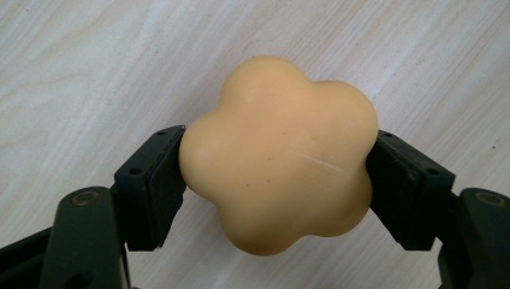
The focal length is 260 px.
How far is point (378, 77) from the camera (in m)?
0.149
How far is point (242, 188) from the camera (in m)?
0.078
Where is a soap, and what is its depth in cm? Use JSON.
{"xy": [274, 148], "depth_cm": 7.8}
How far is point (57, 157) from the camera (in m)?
0.137
